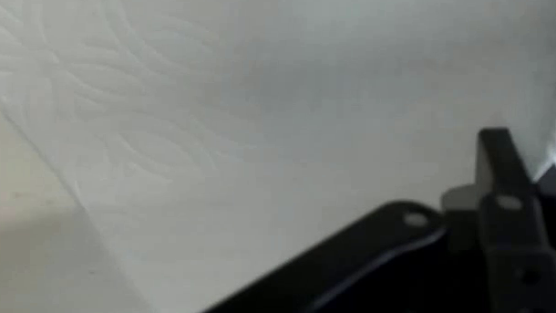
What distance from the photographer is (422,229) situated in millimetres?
117

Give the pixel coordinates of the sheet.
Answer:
(308,11)

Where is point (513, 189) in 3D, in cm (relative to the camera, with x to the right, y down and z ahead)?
(4.7, 0.7, 12.9)

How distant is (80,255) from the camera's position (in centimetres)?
25.8

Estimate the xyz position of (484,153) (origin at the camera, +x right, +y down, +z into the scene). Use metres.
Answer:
(0.047, 0.000, 0.148)

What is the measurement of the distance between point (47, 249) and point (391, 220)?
6.74 inches

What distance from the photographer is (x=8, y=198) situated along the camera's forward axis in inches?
9.62

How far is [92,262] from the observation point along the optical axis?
0.260 meters

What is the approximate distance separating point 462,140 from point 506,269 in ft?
0.233

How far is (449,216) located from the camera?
0.425 feet

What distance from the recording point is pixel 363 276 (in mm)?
105

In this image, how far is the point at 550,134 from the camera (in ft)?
0.484

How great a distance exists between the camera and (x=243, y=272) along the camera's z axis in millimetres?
206
